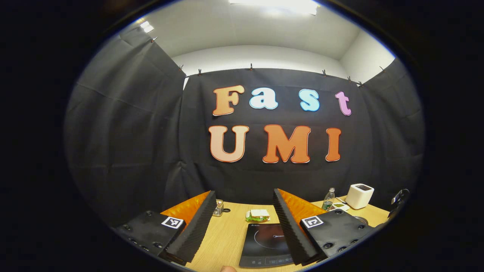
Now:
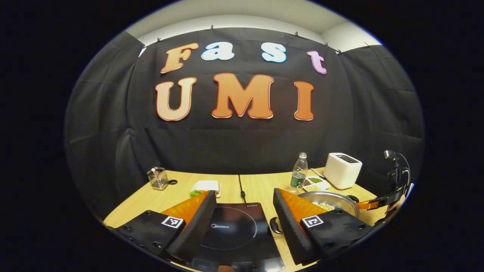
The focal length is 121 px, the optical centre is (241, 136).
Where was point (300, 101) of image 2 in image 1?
[330, 145]
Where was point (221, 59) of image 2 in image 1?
[267, 109]
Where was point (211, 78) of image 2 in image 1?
[261, 128]
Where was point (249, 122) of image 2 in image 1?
[291, 166]
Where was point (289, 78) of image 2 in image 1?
[322, 126]
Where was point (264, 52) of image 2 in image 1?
[302, 101]
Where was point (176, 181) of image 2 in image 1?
[229, 209]
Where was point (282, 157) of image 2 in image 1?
[315, 191]
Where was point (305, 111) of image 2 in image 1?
[334, 153]
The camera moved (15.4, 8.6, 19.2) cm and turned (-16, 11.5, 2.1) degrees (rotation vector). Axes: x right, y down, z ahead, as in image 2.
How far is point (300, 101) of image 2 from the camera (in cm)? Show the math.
Same point in image 1: (330, 145)
Lens distortion: too large to triangulate
Depth ≈ 70.6 cm
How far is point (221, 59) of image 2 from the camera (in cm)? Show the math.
Same point in image 1: (267, 109)
Lens distortion: too large to triangulate
Depth ≈ 64.2 cm
